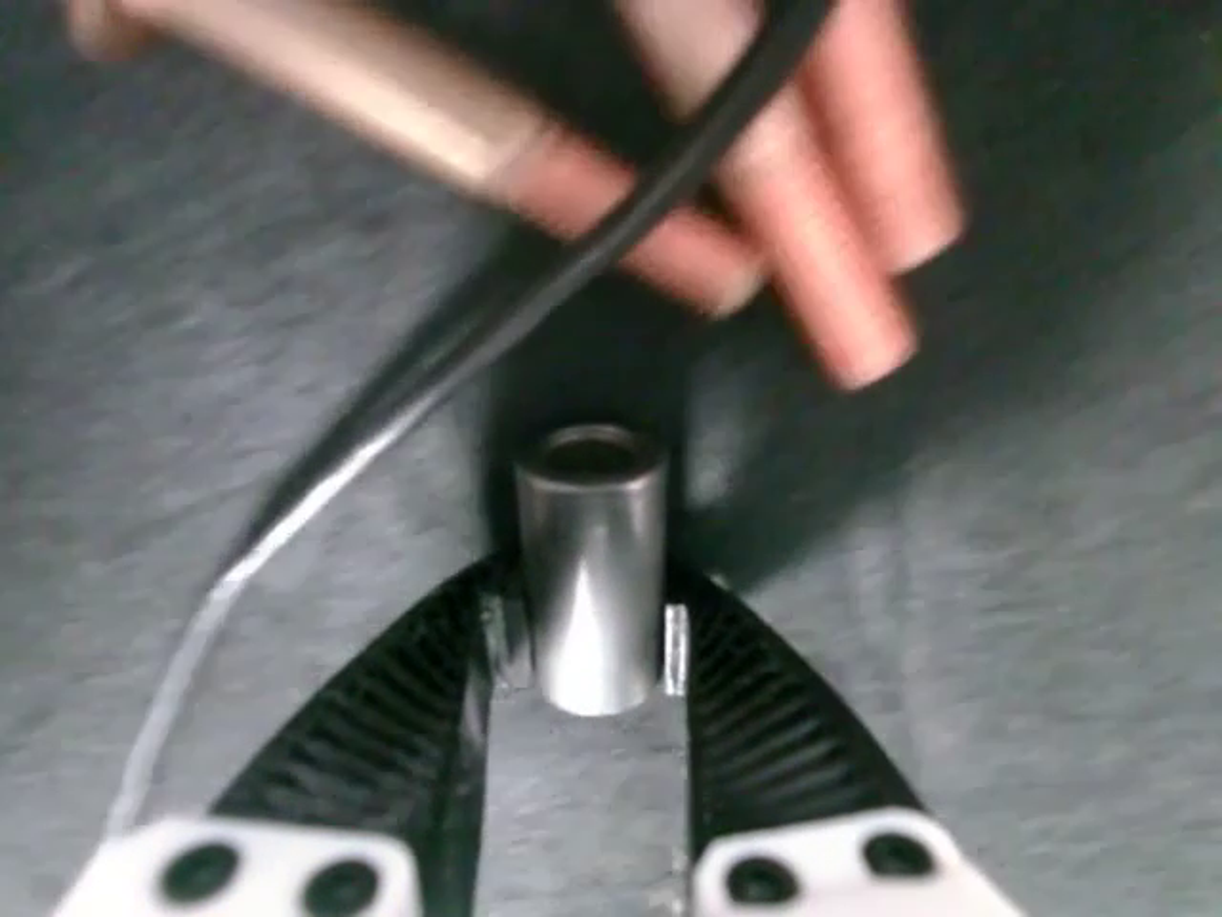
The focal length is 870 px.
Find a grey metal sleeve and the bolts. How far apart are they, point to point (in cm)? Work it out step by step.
Grey metal sleeve: at (594, 570), depth ~ 11.0 cm
Bolts: at (653, 243), depth ~ 10.4 cm
Difference across the image ~ 4.1 cm
Depth difference = 11.0 - 10.4 = 0.6 cm
Distance = sqrt(difference across the image**2 + depth difference**2) = sqrt(4.1**2 + 0.6**2) = 4.1 cm
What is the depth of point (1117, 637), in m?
0.142
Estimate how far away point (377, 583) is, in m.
0.135
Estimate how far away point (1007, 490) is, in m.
0.129
